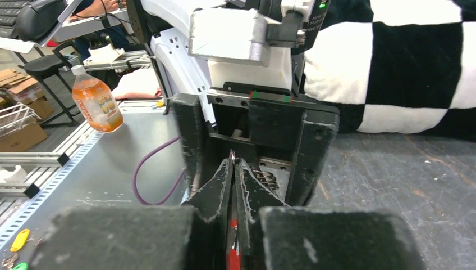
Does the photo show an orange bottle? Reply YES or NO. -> YES
